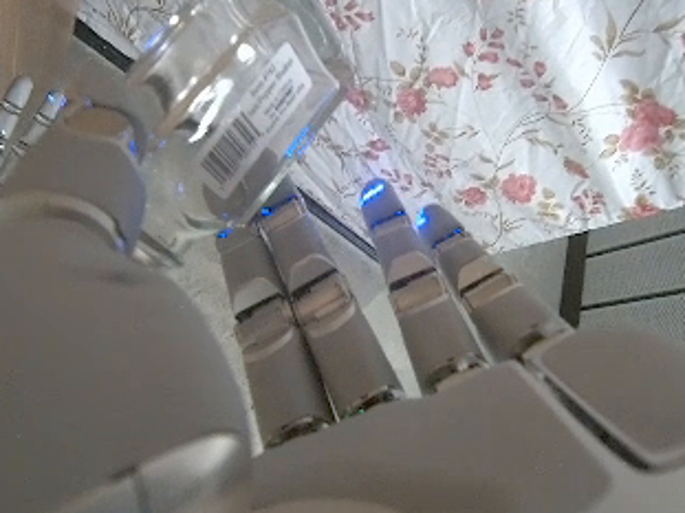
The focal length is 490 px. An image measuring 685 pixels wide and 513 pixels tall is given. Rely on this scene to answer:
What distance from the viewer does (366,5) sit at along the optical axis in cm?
64.5

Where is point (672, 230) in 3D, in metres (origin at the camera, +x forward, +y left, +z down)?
(1.522, -1.052, -0.075)

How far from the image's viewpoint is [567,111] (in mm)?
648

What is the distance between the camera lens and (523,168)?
0.779 meters

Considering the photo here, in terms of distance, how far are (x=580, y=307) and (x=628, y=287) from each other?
0.169 meters

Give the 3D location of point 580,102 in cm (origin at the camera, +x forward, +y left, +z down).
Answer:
(63.9, -31.2, -18.4)

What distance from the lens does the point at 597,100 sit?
24.77 inches

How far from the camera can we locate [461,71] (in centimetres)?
67.7

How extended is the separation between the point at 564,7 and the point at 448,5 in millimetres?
136

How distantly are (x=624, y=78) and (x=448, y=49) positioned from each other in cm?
21.8

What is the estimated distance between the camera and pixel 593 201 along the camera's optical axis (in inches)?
30.71

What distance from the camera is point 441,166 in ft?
2.741

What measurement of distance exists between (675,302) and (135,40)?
153.0 centimetres

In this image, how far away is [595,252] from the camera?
1.727 meters

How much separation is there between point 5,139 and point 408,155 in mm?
577

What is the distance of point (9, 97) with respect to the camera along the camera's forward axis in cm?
43.5

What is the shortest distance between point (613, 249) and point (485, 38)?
1308mm

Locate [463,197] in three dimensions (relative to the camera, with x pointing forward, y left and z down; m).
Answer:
(0.885, -0.220, -0.097)
